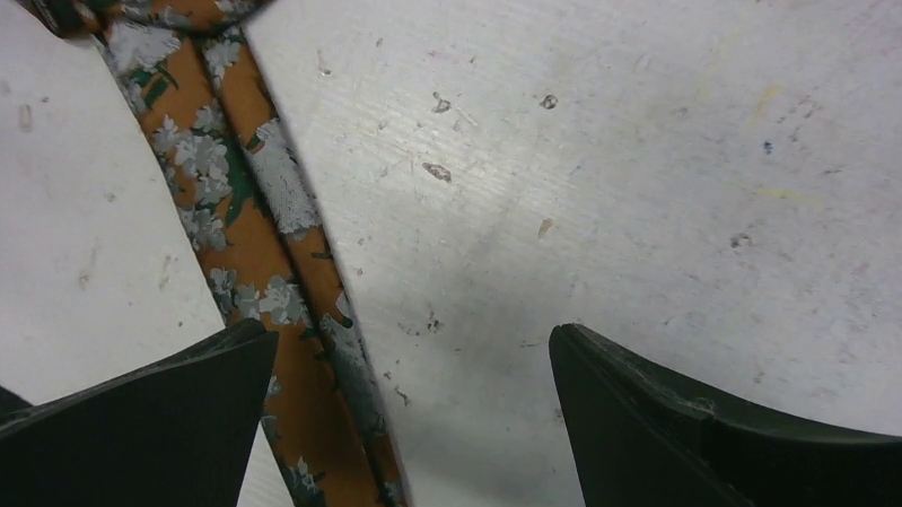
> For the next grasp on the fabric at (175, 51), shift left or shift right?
left
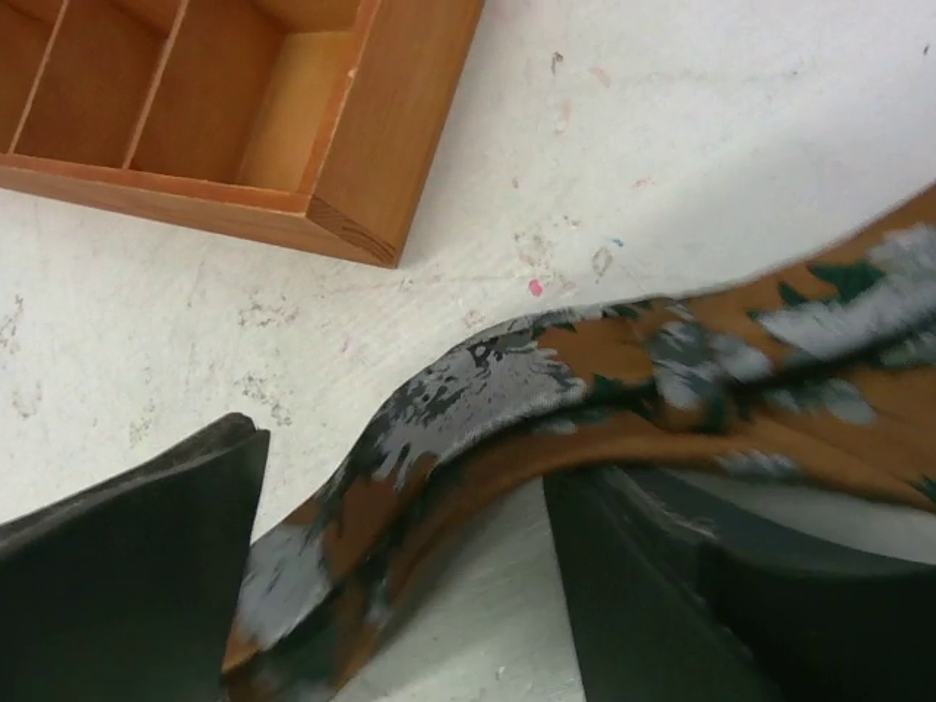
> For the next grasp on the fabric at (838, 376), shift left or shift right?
right
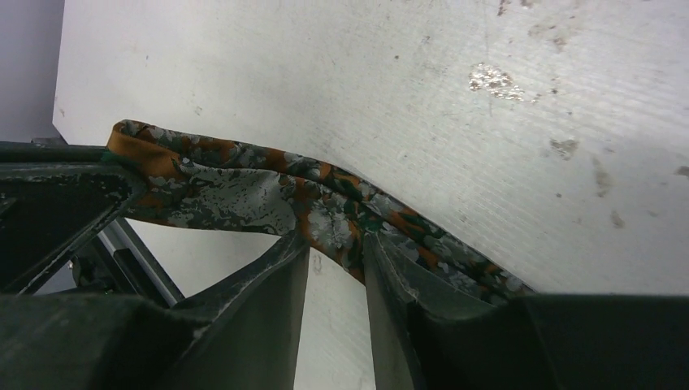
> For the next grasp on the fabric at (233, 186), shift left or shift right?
left
